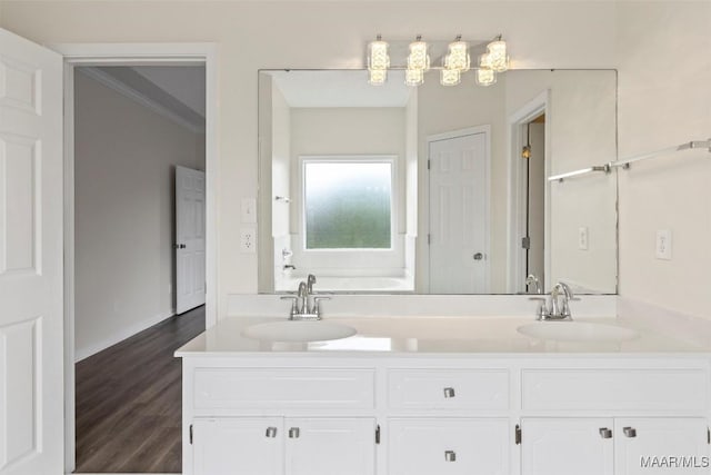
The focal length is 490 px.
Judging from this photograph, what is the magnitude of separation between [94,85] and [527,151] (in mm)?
3976

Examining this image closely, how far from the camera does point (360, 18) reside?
7.32 feet

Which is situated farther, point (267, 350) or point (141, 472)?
point (141, 472)

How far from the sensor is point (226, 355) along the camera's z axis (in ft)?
5.35

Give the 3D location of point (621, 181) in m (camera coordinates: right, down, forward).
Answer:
(1.18, -0.25, 2.19)

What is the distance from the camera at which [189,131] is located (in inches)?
270

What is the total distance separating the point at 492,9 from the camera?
2221mm

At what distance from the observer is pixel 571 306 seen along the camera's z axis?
223cm

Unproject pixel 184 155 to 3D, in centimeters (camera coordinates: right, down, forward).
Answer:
(-235, -113, 677)

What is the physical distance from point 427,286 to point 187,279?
507cm

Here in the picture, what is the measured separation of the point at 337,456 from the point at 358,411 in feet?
0.55

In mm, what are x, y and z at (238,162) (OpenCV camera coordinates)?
(-533, -339, 2238)

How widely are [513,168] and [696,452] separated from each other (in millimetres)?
1288

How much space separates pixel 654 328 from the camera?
1.92 meters

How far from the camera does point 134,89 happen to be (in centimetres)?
506

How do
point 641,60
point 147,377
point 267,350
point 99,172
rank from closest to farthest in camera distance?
point 267,350 → point 641,60 → point 147,377 → point 99,172

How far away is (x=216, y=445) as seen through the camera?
1646 millimetres

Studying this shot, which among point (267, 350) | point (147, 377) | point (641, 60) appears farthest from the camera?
point (147, 377)

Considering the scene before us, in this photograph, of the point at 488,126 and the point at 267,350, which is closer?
the point at 267,350

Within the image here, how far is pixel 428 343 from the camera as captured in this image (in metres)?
1.73

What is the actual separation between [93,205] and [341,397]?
12.5ft

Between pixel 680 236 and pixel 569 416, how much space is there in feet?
2.51
